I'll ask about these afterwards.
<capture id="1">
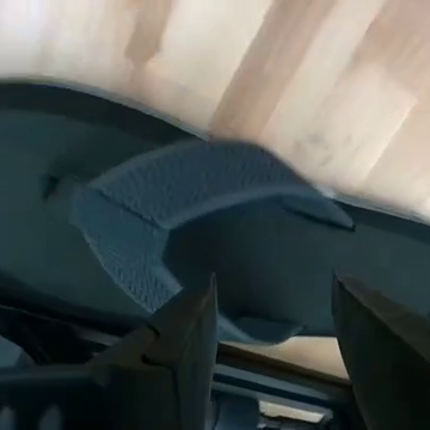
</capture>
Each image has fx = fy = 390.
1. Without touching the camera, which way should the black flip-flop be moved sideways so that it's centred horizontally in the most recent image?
Right
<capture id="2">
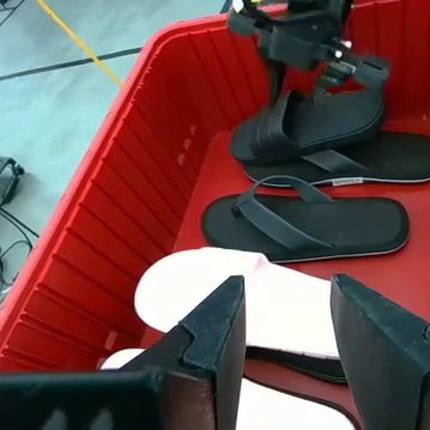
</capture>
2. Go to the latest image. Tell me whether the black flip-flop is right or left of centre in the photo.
Right
